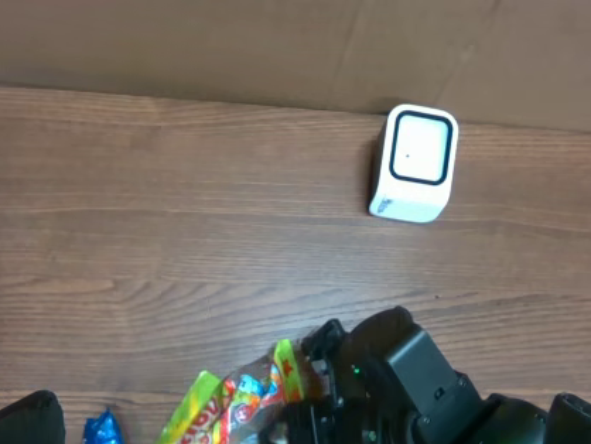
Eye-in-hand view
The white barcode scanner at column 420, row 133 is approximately 4 inches in width.
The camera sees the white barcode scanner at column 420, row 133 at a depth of 22 inches.
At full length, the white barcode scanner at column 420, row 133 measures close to 6 inches.
